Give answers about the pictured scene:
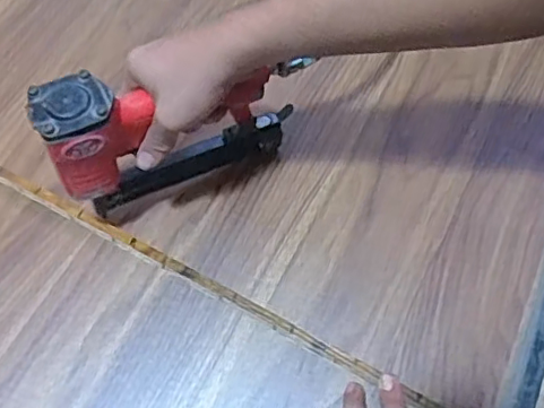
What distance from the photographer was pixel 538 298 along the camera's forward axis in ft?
2.034

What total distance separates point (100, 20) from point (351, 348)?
479mm

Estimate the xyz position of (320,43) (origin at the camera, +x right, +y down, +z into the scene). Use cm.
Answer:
(3.5, -11.5, 45.4)

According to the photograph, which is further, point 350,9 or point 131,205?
point 131,205

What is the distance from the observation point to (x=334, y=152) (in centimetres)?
67.7

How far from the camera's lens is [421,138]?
2.251 ft

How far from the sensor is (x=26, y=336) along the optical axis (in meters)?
0.593

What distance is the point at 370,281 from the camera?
617 mm

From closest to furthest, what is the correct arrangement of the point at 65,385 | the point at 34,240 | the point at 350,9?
the point at 350,9 → the point at 65,385 → the point at 34,240

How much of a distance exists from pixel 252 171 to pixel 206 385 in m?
0.212

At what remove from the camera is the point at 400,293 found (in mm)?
610

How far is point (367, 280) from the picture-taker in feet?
2.025

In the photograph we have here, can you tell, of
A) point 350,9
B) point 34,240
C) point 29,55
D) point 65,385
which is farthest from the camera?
point 29,55

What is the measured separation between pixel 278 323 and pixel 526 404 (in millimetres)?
227

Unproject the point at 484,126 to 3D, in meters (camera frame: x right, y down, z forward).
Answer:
(0.225, -0.083, 0.681)

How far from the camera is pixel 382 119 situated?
2.302 feet

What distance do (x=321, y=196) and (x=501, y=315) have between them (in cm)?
19.9

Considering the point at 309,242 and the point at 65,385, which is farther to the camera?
the point at 309,242

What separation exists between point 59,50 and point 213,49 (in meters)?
0.355

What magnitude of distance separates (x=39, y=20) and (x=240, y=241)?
1.250ft

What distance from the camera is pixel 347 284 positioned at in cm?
61.6

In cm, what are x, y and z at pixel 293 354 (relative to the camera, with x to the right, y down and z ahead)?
(1.9, 13.0, 58.4)

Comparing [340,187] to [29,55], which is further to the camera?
[29,55]
